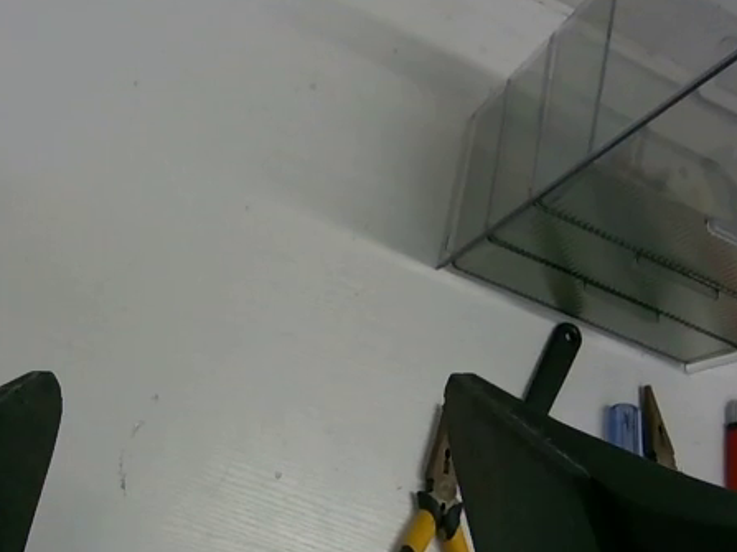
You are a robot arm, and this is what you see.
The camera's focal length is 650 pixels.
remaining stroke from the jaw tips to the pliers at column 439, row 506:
8.6 cm
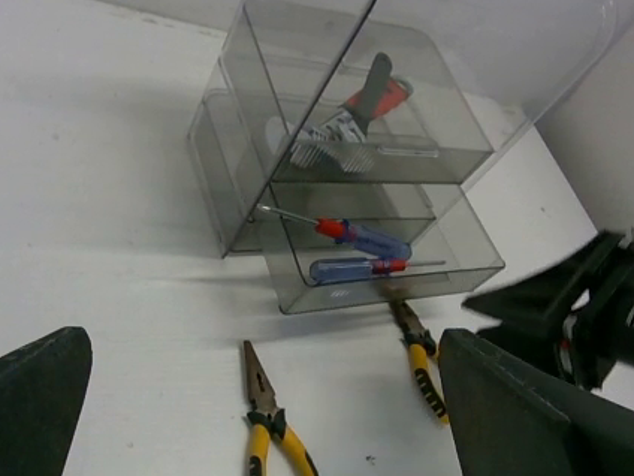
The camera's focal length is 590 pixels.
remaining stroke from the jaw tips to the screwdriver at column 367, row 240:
30.1 cm
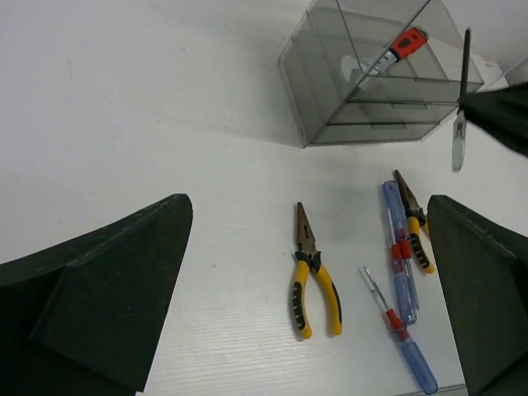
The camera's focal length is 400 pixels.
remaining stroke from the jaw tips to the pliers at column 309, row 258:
12.2 cm
